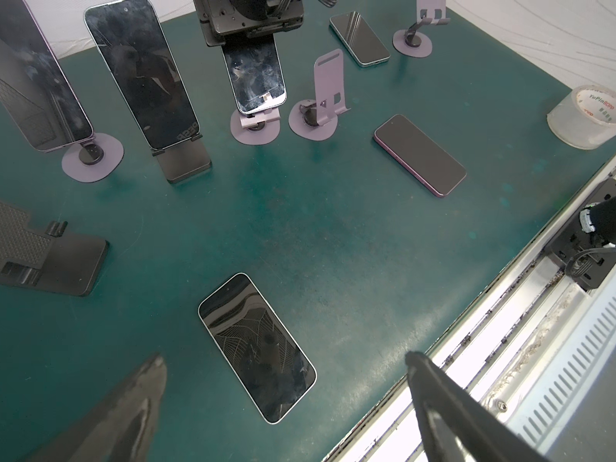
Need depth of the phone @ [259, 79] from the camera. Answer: 33 centimetres
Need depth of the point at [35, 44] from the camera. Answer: 26 centimetres
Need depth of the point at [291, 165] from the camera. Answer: 41 centimetres
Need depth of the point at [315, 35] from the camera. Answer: 53 centimetres
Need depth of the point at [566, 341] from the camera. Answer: 36 centimetres
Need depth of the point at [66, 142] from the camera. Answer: 30 centimetres
